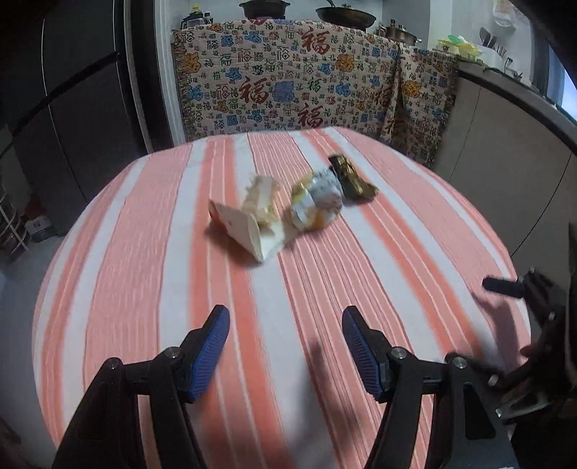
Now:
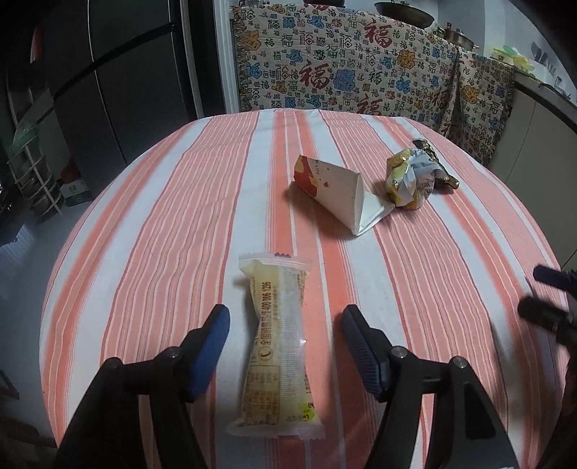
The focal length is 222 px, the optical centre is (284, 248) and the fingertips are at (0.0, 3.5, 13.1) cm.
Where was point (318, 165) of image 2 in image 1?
[221, 208]
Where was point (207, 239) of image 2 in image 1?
[146, 279]
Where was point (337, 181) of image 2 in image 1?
[236, 220]
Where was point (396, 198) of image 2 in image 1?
[295, 225]
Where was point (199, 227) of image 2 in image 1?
[140, 268]
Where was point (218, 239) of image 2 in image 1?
[154, 278]
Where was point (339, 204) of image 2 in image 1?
[242, 238]
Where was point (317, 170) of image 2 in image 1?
[222, 211]
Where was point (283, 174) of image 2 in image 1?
[205, 211]
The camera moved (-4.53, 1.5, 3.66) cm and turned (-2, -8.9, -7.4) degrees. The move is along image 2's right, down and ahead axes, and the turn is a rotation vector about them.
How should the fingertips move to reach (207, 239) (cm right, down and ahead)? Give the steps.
In image 1: (146, 279)
Lens distortion: too large to triangulate
Depth ≈ 16.0 cm
Right of the camera ≈ -5.8 cm
Down from the camera ≈ -0.7 cm
From the fingertips = (right, down, depth) − fingertips = (-5.8, -0.7, 16.0) − (0.0, 3.5, 13.1) = (-5.8, -4.2, 2.9) cm
Between the fingers? no
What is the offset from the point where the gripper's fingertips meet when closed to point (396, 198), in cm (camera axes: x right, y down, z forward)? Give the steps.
In image 1: (295, 225)
Lens distortion: too large to triangulate
Depth ≈ 16.1 cm
Right of the camera ≈ 9.1 cm
Down from the camera ≈ -4.0 cm
From the fingertips = (right, down, depth) − fingertips = (9.1, -4.0, 16.1) − (0.0, 3.5, 13.1) = (9.1, -7.5, 3.0) cm
Between the fingers? no
